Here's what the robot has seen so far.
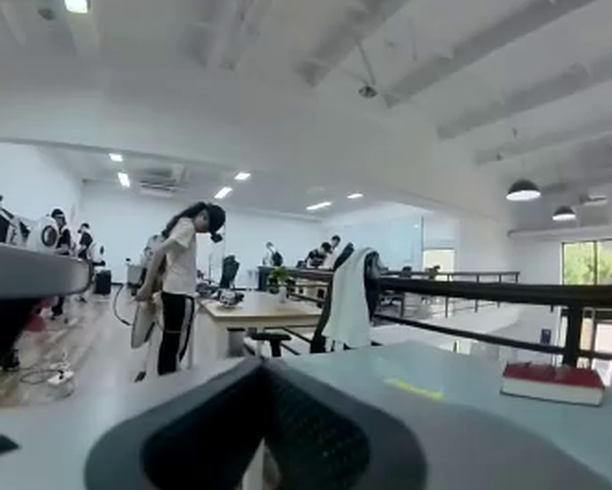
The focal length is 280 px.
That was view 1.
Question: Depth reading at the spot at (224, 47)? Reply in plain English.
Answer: Estimated at 8.5 ft.

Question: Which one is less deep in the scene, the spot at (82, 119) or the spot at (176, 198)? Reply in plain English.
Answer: Pretty sure it's the spot at (82, 119).

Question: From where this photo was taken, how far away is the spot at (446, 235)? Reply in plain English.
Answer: 17.8 ft, roughly.

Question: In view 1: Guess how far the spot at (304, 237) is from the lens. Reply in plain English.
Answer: It's roughly 18.6 ft from the lens.

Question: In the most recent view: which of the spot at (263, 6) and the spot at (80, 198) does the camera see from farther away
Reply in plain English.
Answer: The more distant is the spot at (80, 198).

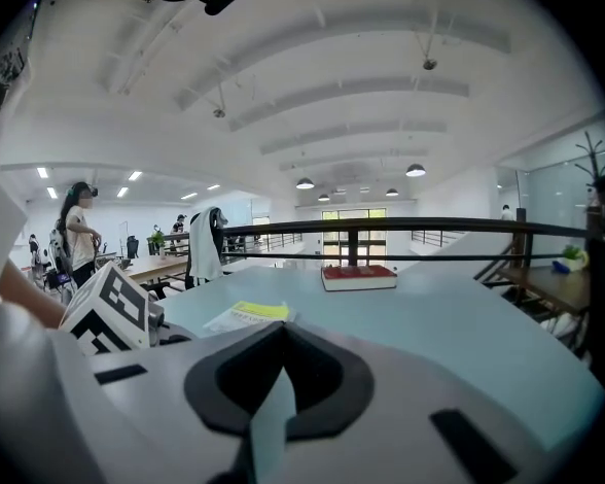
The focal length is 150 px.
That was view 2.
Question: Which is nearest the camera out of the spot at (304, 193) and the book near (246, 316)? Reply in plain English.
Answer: The nearer one is the book near (246, 316).

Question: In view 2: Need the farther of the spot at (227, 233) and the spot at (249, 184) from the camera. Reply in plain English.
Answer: I'd go with the spot at (249, 184).

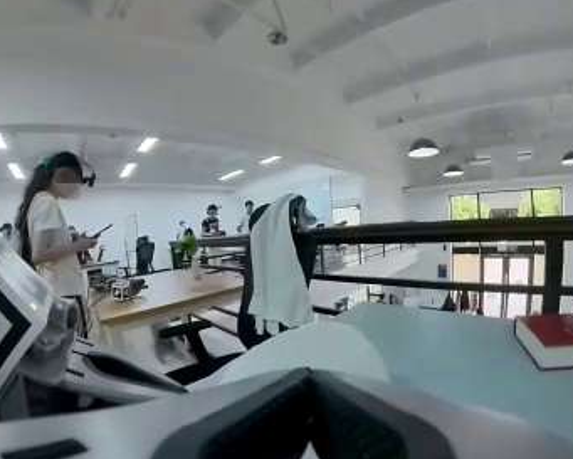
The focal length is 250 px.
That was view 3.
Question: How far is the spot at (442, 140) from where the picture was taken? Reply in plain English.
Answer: The spot at (442, 140) sits about 17.7 ft away.

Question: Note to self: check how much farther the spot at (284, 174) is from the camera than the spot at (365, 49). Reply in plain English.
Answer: About 7.6 ft further away.

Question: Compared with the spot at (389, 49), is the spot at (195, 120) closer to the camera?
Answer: yes

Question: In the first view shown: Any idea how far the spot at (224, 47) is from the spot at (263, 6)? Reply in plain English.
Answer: roughly 2.5 ft

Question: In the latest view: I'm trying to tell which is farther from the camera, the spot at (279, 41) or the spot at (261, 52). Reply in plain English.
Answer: My answer is the spot at (261, 52).

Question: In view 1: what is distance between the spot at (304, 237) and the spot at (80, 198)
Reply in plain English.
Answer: About 15.3 ft, straight-line.

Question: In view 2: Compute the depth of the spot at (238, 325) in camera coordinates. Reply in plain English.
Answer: It's 1.0 ft away.

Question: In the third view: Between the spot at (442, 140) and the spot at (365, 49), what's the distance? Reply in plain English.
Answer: Just about 10.9 ft.

